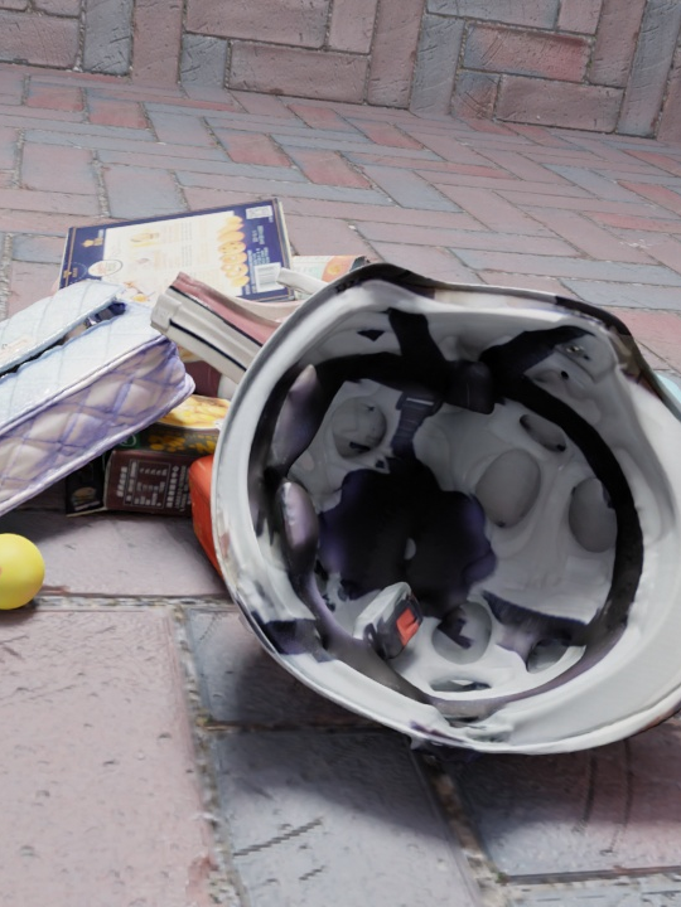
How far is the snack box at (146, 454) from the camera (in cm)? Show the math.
Opposite edges: (65, 512), (228, 405)
True size across the line of sight ≈ 13.1 cm
Size in the image = √((228 - 65)² + (512 - 405)²) = 195 px
Focal length ≈ 1160 px
Distance from the camera = focal length · true size / size in the image = 1160 · 13.1 / 195 = 77.9 cm
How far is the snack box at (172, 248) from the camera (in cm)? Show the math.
Opposite edges: (62, 258), (292, 251)
True size across the line of sight ≈ 18.1 cm
Size in the image = √((292 - 62)² + (258 - 251)²) = 230 px
Distance from the camera = focal length · true size / size in the image = 1160 · 18.1 / 230 = 91.3 cm
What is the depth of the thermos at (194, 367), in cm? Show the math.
Opposite edges: (55, 283), (220, 393)
True size across the line of sight ≈ 16.6 cm
Size in the image = √((220 - 55)² + (393 - 283)²) = 198 px
Distance from the camera = focal length · true size / size in the image = 1160 · 16.6 / 198 = 97.3 cm
